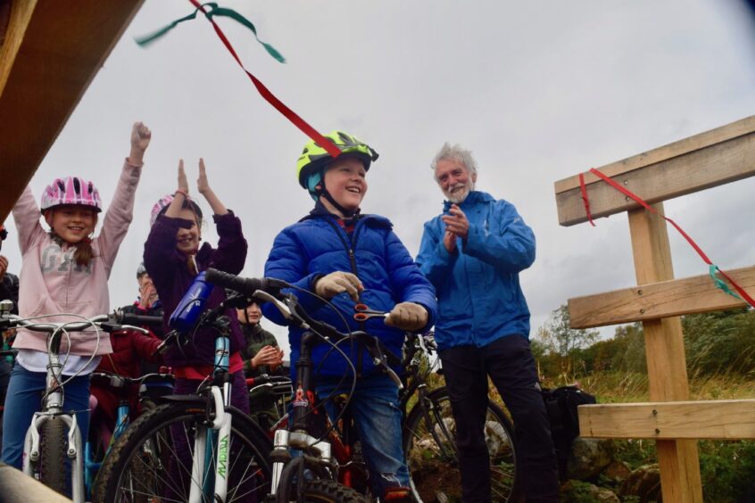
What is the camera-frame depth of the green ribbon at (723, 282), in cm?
370.9
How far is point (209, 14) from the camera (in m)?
1.465
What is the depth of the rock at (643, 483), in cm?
496.1
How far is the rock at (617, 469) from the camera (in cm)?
530.1
